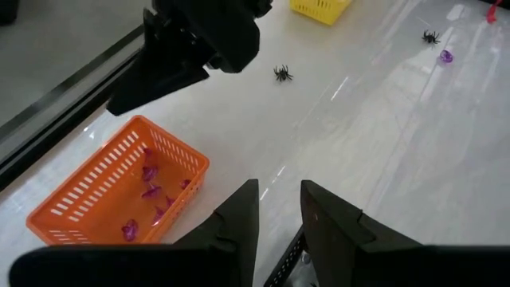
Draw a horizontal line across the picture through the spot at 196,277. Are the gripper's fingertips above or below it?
Above
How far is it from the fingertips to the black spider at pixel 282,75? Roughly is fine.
About 327 mm
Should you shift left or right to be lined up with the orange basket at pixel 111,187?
Left
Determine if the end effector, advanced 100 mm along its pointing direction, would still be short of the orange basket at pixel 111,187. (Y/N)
Y
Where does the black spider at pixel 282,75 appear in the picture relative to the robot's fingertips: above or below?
Above
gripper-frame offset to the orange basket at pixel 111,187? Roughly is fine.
188 mm to the left, 99 mm down, 180 mm forward
